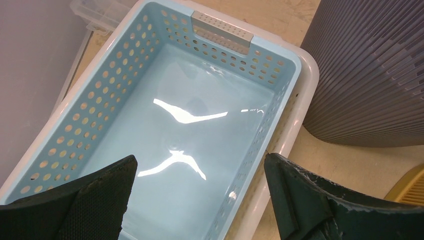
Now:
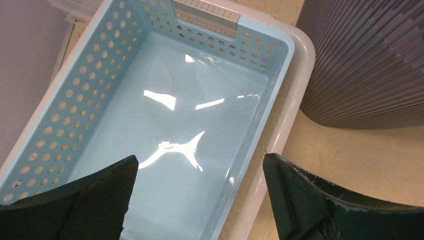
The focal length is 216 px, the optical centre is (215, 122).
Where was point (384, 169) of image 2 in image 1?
[379, 185]
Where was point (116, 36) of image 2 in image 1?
[136, 45]
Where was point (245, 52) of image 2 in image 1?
[254, 68]
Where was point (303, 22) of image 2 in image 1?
[308, 45]
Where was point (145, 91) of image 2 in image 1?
[154, 99]
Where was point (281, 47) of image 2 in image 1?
[289, 65]
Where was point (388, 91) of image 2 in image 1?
[384, 110]
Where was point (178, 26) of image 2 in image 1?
[194, 41]
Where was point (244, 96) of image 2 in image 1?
[248, 110]
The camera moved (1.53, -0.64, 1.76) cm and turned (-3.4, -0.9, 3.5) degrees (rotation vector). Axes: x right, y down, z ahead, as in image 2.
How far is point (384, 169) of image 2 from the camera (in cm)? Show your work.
Match in image 1: (379, 185)
Lens distortion: small
With the camera's turn undone = (379, 185) rotated by (3.4, 0.9, -3.5) degrees = (385, 162)
Disparity in y = 162 - 169 = -7 px, too small to triangulate
Depth by eye ≈ 30.1 cm
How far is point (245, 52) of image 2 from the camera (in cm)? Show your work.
Match in image 1: (254, 68)
Lens distortion: small
With the camera's turn undone = (254, 68) rotated by (3.4, 0.9, -3.5) degrees = (254, 52)
Disparity in x = 254 - 245 = 9 px, too small to triangulate
Depth by eye ≈ 26.4 cm
